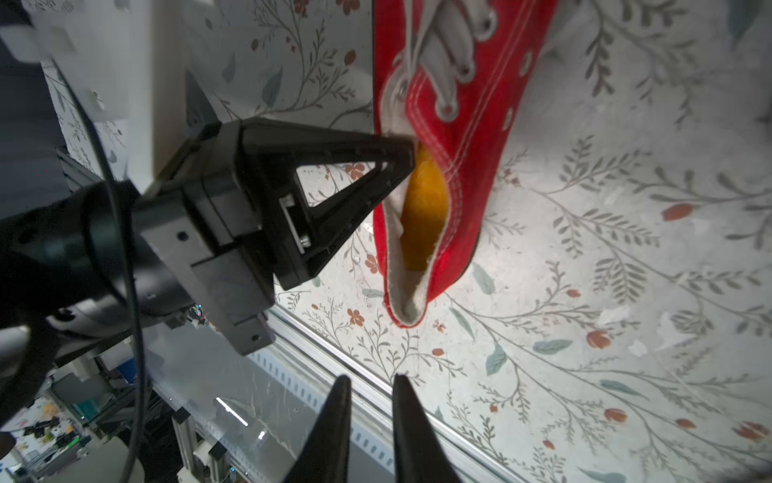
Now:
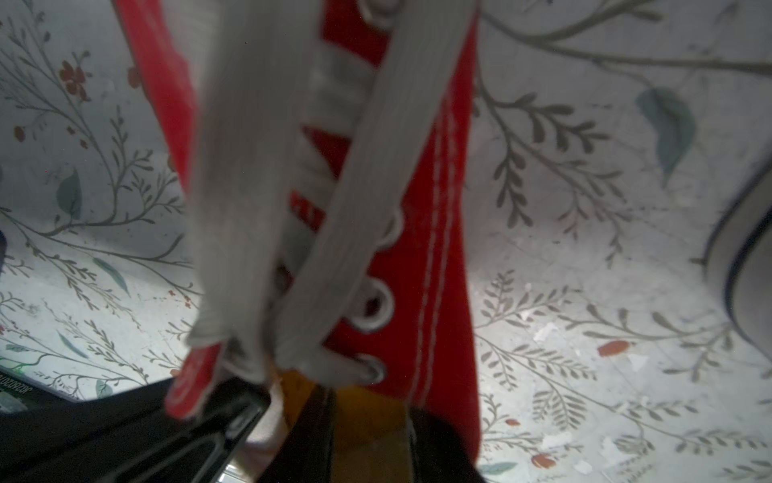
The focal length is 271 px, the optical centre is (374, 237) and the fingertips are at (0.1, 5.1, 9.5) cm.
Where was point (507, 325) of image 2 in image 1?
[581, 190]
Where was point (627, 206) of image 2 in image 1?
[699, 71]
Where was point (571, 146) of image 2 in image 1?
[653, 22]
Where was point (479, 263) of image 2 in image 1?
[563, 131]
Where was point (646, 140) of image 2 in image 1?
[719, 11]
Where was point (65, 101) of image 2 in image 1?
[291, 19]
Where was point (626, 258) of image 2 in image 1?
[695, 120]
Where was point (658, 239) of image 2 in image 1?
[726, 100]
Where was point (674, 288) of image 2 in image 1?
[739, 149]
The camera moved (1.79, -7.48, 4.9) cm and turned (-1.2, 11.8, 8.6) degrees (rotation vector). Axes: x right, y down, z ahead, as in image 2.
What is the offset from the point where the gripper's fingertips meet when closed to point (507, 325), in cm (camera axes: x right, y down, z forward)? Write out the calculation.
Same point in image 1: (581, 190)
Lens distortion: small
Without the rotation = (581, 190) rotated by (1.2, -11.8, -8.6) degrees = (496, 167)
Shift in y = 167 − 325 = -158 px
Pixels from centre = 167 − 237 = -70 px
Depth = (focal length × move down − pixels from centre × move ahead) ÷ shift = (271 × (-7.48) − (-70) × 4.9) ÷ (-158) = (-2027.08 − (-343)) ÷ (-158) = -1684.08 ÷ (-158) = 10.7 cm
Right of the camera ≈ 5.3 cm
Down from the camera ≈ 3.3 cm
From the fingertips = (right, down, depth) − fingertips = (5.3, 3.3, 10.7) − (0.1, 5.1, 9.5) = (5.2, -1.8, 1.2) cm
Between the fingers? no
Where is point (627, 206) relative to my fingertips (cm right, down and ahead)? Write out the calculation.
Same point in image 1: (699, 71)
Lens distortion: small, but non-square pixels can throw off triangulation
Estimated depth ≈ 8.5 cm
Right of the camera = (x − centre x) × depth ÷ focal length = (627 − 374) × 8.5 ÷ 271 = 7.9 cm
Down from the camera = (y − centre y) × depth ÷ focal length = (206 − 237) × 8.5 ÷ 271 = -1.0 cm
From the fingertips = (right, down, depth) − fingertips = (7.9, -1.0, 8.5) − (0.1, 5.1, 9.5) = (7.8, -6.1, -1.0) cm
Between the fingers? no
